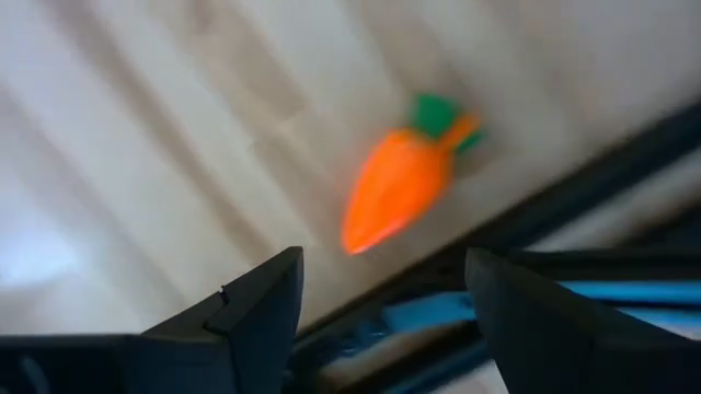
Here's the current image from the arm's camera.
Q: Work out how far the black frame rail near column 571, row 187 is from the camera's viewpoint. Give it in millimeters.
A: I'd estimate 174mm.
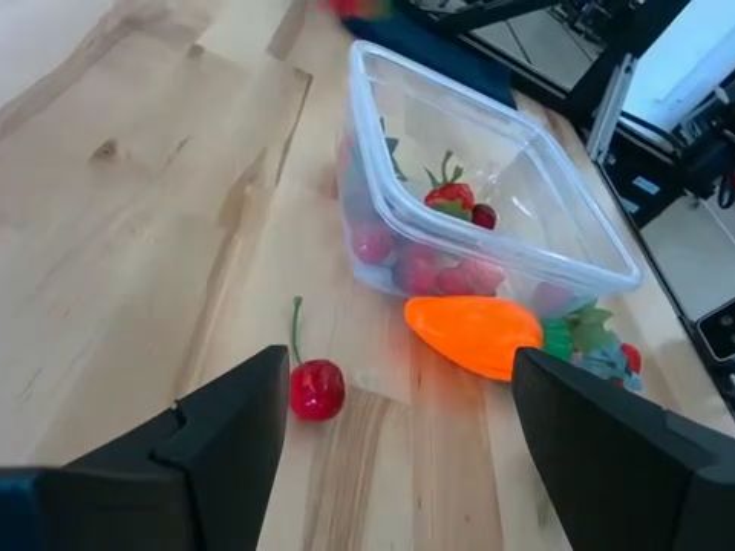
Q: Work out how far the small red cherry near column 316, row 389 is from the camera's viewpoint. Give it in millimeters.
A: I'd estimate 169mm.
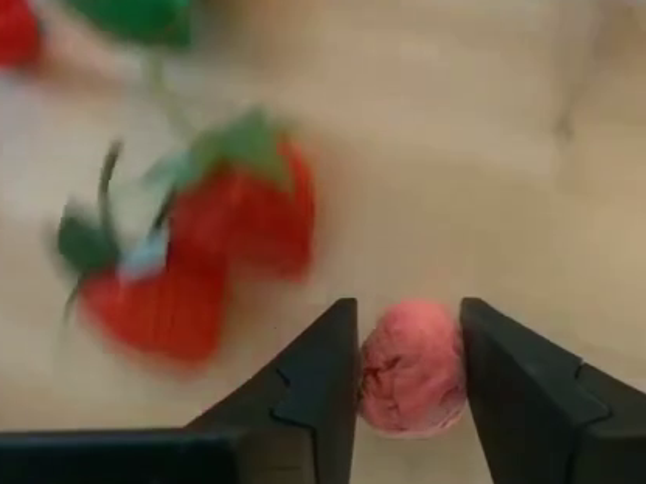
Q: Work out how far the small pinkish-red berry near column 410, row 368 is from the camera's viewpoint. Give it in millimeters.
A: I'd estimate 97mm.
